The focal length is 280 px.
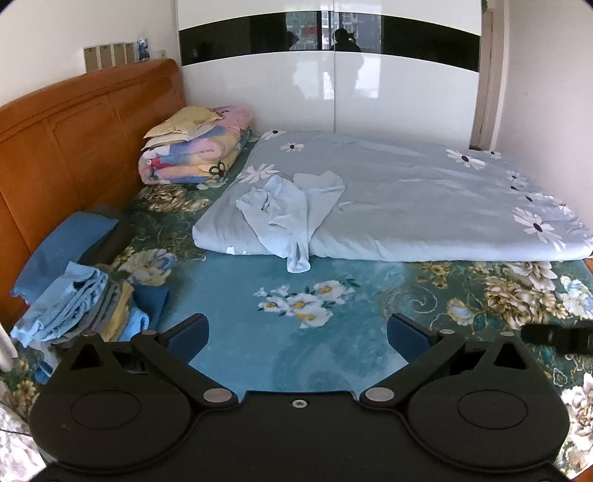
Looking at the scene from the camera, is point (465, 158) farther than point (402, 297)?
Yes

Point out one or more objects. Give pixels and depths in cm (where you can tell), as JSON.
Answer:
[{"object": "folded light grey daisy-print duvet", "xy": [426, 207], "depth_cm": 85.1}, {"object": "orange wooden headboard", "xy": [74, 129]}, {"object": "pale blue garment", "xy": [285, 215], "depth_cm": 79.6}, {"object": "glossy white wardrobe", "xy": [333, 85], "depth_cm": 159.3}, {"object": "teal floral bedspread", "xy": [259, 356], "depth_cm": 52.5}]

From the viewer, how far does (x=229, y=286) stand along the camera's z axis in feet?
2.24

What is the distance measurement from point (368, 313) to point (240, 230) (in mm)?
415

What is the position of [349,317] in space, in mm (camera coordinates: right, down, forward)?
(109, 154, 593)

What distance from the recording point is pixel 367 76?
1.53 m

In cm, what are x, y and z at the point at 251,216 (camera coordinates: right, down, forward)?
(-14.3, -9.1, 80.5)

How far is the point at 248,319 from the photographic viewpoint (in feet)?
1.97

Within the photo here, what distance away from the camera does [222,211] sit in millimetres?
830

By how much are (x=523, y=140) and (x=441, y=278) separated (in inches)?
110.47

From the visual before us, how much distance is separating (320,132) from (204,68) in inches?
38.67

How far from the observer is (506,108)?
2.32m

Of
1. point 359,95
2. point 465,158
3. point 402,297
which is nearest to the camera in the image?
point 402,297

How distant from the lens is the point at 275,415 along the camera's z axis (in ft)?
0.18

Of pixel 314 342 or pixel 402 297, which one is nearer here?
pixel 314 342

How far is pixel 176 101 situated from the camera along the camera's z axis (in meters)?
1.38

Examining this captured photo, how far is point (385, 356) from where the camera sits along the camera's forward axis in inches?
19.82

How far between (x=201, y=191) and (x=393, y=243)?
0.80m
